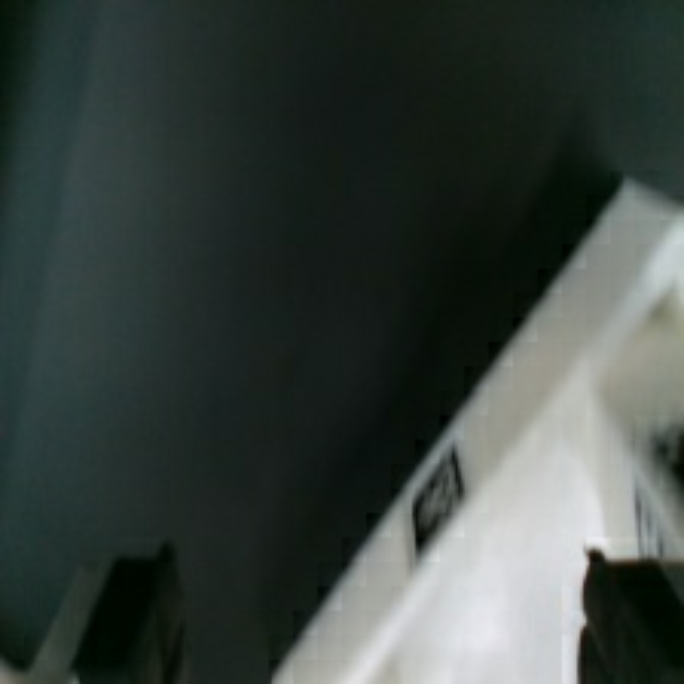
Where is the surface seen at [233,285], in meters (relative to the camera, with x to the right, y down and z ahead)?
(-0.040, -0.010, 0.171)

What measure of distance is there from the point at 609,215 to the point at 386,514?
9.7cm

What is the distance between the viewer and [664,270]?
13.5cm

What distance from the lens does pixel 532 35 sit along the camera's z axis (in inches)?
6.01

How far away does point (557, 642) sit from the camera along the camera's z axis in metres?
0.187

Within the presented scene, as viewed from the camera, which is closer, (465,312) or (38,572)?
(465,312)

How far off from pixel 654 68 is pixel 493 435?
0.272 feet

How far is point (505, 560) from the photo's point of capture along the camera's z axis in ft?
0.594

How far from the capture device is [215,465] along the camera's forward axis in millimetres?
183

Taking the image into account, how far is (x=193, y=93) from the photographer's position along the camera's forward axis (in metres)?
0.161

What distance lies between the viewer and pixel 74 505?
18.8 centimetres

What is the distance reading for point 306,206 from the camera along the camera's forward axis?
16.5cm

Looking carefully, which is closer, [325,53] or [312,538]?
[325,53]

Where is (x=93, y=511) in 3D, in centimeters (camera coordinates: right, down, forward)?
(-9.9, 3.8, 18.8)

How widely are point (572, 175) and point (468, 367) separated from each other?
49 mm

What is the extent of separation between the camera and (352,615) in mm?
172

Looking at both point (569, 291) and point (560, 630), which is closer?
point (569, 291)

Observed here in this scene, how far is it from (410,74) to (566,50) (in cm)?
4.9

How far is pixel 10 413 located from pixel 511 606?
0.195m

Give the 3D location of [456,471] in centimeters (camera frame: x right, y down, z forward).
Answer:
(3.7, 2.6, 16.4)

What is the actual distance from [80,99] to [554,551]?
0.623ft
